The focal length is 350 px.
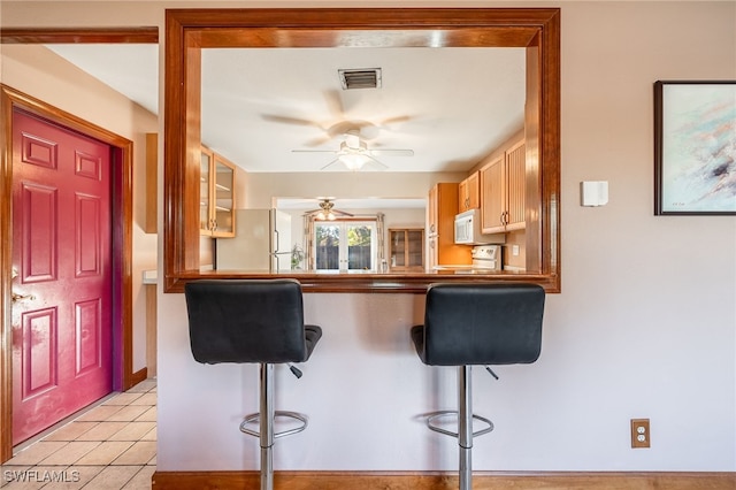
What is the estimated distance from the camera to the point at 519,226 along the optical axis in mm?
2818

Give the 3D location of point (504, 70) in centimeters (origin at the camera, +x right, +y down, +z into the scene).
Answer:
(84, -108, 218)

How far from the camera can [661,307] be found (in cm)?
156

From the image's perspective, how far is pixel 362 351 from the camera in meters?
1.60

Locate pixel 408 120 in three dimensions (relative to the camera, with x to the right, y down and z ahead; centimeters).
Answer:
(34, -105, 296)

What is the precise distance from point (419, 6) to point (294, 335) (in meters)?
1.47

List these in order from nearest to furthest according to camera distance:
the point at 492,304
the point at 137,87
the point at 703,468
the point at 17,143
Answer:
the point at 492,304, the point at 703,468, the point at 17,143, the point at 137,87

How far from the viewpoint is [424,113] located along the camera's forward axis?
2.82 meters

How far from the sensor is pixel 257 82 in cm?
232

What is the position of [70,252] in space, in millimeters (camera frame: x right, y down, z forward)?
(-1901, 48, 2256)

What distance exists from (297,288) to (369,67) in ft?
5.05

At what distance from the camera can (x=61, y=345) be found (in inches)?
86.7

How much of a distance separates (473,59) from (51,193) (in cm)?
264

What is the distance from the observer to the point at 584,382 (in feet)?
5.16

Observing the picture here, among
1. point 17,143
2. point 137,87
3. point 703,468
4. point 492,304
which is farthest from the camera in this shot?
point 137,87

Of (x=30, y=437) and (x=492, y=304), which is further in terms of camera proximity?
(x=30, y=437)

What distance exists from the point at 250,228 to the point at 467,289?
129 inches

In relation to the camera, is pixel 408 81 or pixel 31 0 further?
pixel 408 81

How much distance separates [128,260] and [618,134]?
314 centimetres

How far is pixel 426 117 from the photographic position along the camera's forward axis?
292 cm

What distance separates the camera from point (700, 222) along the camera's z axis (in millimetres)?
1560

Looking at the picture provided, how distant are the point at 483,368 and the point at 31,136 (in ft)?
8.95

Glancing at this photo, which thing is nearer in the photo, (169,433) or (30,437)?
(169,433)
